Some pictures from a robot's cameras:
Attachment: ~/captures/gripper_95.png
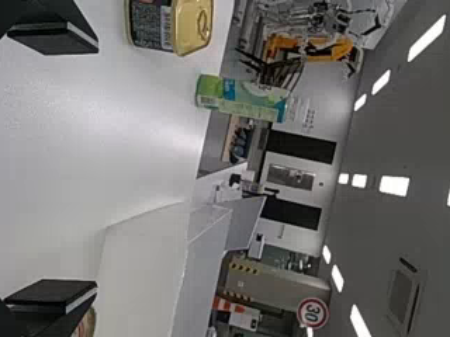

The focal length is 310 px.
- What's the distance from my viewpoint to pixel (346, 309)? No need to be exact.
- Approx. 5.8 m
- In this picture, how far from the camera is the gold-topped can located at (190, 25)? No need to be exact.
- Approx. 0.3 m
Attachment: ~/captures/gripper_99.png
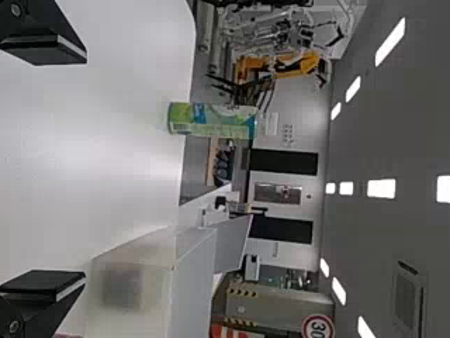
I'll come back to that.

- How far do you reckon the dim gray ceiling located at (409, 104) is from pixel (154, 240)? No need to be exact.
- Approx. 4.7 m
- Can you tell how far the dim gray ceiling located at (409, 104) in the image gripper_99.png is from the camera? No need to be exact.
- Approx. 4.2 m
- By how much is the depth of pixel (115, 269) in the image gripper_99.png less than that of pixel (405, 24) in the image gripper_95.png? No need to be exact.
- 5.8 m
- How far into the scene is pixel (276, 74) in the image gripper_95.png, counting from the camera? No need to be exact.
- Approx. 4.0 m
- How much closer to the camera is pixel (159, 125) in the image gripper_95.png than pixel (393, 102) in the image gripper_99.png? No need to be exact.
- 4.4 m
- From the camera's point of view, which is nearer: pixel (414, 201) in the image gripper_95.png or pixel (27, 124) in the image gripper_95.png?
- Pixel (27, 124) in the image gripper_95.png
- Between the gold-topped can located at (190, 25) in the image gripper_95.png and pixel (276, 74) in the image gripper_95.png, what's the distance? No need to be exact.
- Approx. 4.0 m
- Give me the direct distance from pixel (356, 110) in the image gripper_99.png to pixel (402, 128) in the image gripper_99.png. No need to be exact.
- Approx. 2.9 m
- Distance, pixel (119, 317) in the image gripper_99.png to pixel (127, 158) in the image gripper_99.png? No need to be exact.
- Approx. 0.2 m
